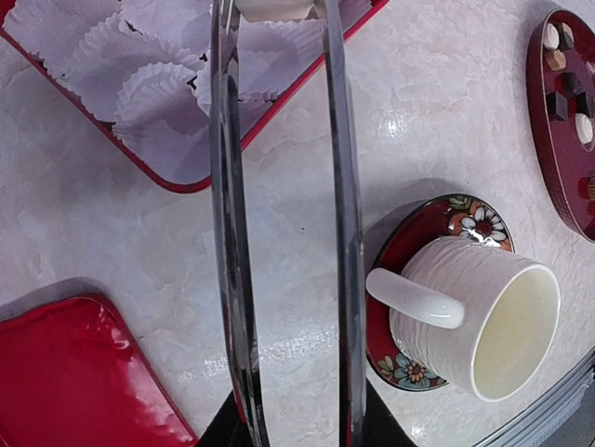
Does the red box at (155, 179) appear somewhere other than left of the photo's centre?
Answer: No
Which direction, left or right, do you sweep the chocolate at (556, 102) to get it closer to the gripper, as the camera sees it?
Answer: Left
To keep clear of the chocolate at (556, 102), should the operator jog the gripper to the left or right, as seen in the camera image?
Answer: Left
